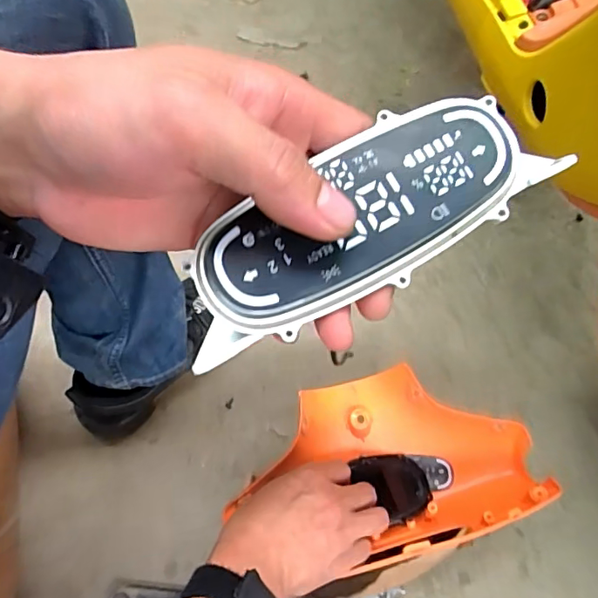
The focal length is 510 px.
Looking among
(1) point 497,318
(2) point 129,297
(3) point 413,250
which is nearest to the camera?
(3) point 413,250

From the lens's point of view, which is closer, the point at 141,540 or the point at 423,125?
the point at 423,125

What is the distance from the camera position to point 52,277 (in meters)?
0.38

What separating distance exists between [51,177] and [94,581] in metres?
0.55

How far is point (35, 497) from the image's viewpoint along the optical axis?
0.58m

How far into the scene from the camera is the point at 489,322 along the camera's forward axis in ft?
2.20

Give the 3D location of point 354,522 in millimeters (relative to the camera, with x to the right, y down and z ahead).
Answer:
(42, 170, 387)

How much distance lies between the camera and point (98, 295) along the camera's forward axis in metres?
0.42

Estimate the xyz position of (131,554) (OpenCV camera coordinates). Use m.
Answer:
(-0.188, 0.286, 0.568)

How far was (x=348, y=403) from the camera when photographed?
20.45 inches

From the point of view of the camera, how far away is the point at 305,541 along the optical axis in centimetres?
36.0

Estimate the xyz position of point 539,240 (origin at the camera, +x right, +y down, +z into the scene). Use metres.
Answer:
(0.336, -0.082, 0.711)

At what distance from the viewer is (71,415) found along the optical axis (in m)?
0.61

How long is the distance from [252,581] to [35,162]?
266 mm

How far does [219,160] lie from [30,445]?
0.59 metres

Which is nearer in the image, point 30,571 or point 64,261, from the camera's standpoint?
point 64,261

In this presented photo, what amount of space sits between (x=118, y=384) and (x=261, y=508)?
0.21 m

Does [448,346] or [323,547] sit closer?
[323,547]

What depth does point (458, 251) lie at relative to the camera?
26.36 inches

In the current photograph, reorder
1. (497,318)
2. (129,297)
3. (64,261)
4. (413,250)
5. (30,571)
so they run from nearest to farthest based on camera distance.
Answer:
(413,250) → (64,261) → (129,297) → (30,571) → (497,318)

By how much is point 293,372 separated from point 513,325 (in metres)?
0.30

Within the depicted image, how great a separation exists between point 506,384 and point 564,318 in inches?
5.16

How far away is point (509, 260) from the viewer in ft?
2.28
